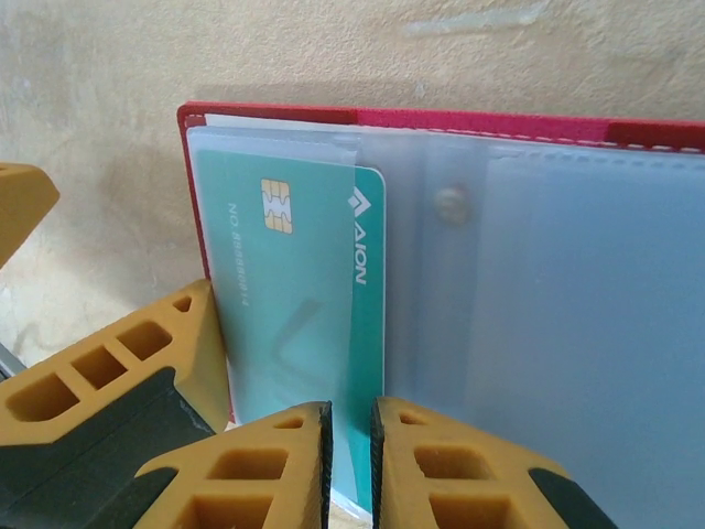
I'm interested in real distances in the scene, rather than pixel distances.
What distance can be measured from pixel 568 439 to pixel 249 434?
0.059 m

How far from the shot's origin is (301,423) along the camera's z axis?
0.262ft

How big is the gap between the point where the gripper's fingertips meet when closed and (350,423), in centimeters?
1.0

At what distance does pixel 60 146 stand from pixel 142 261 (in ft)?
0.220

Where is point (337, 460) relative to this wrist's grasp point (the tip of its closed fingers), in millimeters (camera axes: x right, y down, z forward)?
(-4, 16, 14)

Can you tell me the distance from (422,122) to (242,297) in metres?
0.062

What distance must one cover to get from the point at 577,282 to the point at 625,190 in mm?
16

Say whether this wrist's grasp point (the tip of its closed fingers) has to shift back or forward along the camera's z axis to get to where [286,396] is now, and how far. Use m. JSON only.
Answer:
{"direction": "forward", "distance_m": 0.021}

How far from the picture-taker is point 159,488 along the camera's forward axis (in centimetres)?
5.9

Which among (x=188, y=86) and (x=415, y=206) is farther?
(x=188, y=86)

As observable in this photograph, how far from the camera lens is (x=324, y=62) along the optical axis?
0.094 m

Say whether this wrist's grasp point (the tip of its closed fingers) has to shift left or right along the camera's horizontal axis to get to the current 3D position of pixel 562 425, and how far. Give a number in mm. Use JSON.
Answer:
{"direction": "right", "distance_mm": 39}

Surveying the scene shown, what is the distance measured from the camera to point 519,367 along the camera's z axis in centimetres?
8.2

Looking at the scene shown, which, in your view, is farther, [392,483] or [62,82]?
[62,82]

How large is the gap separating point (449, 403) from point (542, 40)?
0.236ft

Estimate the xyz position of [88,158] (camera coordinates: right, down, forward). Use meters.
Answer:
(-0.103, -0.041, 0.169)

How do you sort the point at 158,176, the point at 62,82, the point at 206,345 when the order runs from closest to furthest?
the point at 206,345 → the point at 158,176 → the point at 62,82

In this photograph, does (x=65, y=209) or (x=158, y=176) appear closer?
(x=158, y=176)

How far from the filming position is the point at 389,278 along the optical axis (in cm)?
8.9

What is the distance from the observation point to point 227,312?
11.9 centimetres

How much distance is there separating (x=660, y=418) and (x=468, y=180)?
4.9cm

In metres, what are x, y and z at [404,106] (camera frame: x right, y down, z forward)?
(0.011, -0.031, 0.085)

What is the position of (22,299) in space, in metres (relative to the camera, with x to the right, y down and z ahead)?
(-0.205, 0.023, 0.270)

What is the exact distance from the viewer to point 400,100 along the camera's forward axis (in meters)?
0.086

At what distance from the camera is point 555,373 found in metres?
0.078

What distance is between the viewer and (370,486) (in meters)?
0.104

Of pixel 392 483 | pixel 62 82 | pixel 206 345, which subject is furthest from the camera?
pixel 62 82
